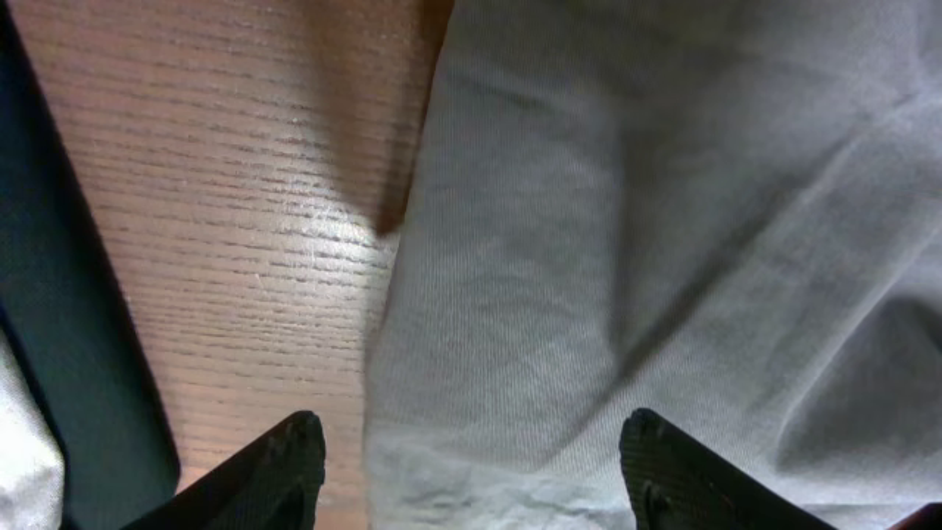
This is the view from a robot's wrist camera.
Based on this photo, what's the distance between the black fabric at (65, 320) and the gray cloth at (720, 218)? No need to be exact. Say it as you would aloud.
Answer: one hundred eighty-one millimetres
